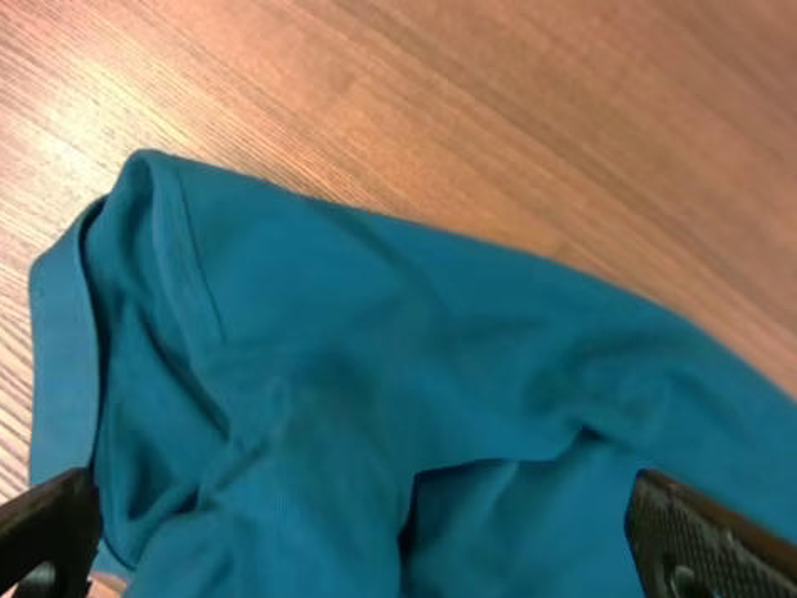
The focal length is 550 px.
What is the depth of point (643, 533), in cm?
9.1
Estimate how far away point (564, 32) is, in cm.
36.0
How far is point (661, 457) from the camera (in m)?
0.34
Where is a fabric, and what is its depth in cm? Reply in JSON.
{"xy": [462, 377], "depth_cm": 30.9}
